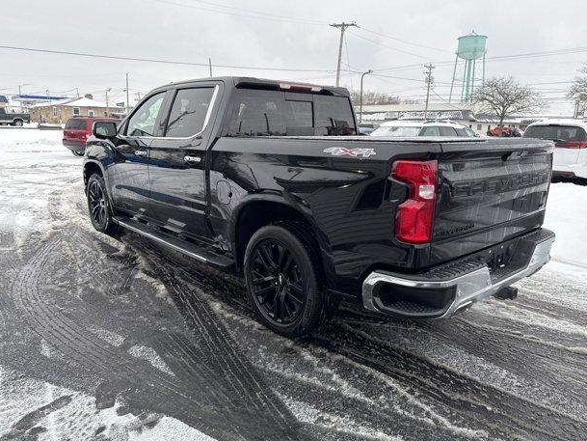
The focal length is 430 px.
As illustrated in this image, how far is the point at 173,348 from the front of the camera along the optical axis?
3.18m

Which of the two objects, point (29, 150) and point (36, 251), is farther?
point (29, 150)

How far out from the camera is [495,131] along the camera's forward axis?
46273 millimetres

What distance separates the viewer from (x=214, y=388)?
2.71 metres

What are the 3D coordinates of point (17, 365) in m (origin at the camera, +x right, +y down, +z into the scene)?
(-1.86, 0.97, 2.94)

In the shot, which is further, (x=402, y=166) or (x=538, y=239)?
(x=538, y=239)

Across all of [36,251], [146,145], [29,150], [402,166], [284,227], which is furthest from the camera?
[29,150]

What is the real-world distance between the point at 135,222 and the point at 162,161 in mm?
1210

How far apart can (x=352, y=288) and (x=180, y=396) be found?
124 cm

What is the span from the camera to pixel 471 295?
102 inches

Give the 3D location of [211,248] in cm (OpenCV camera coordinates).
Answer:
(-75, 26, 401)

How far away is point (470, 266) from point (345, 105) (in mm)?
2724

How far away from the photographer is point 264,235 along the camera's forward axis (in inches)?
129

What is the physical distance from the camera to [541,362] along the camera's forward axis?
305 centimetres

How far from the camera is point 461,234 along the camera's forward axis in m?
2.68

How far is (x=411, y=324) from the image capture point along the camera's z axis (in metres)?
3.59

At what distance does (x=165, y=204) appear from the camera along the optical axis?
4.38 meters

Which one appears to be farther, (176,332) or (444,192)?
(176,332)

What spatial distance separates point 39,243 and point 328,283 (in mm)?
4551

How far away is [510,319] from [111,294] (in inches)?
142

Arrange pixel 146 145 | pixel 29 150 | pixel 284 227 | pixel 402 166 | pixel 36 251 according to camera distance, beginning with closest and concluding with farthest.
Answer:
pixel 402 166 < pixel 284 227 < pixel 146 145 < pixel 36 251 < pixel 29 150

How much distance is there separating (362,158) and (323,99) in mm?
2146

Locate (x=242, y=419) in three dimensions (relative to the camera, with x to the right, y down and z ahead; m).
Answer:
(-0.29, 1.12, 2.45)
